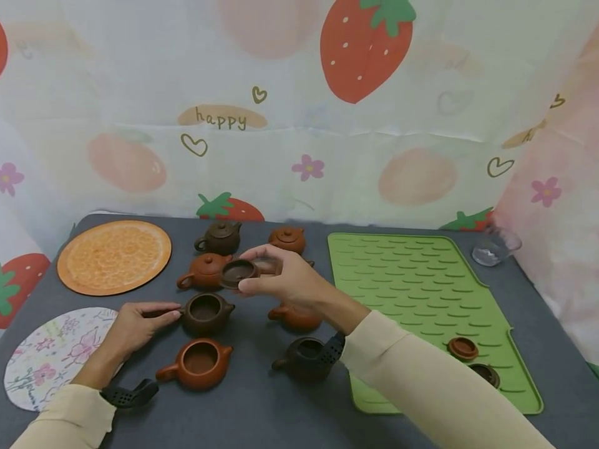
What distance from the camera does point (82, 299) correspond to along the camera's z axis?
566 millimetres

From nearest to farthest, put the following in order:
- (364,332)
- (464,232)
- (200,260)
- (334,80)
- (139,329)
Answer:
(364,332), (139,329), (334,80), (200,260), (464,232)

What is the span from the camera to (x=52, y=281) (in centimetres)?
58.6

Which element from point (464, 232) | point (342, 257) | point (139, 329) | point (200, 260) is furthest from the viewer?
point (464, 232)

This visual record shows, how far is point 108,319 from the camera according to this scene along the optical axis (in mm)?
546

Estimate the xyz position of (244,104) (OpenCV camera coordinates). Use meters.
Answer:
(-0.094, -0.229, 0.548)

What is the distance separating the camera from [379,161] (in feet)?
2.190

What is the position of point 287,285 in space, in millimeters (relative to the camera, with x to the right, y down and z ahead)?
(-15, 83, 391)

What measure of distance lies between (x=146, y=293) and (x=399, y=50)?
2.091 ft

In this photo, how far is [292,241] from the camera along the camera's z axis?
2.215 ft

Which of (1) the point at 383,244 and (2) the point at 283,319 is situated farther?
(1) the point at 383,244

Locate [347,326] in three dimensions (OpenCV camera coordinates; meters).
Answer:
(0.056, 0.134, 0.381)

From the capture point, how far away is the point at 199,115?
1.844ft

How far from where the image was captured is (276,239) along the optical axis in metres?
0.669

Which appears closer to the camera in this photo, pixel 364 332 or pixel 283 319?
pixel 364 332

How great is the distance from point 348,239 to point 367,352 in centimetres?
42.1

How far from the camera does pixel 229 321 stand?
562 millimetres

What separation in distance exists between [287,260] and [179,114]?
36.7cm

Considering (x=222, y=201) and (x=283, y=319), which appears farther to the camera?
(x=222, y=201)

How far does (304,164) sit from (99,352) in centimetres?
50.8

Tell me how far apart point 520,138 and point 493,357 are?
0.436 meters

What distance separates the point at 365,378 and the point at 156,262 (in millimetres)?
474

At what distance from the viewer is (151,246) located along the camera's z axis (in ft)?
2.201
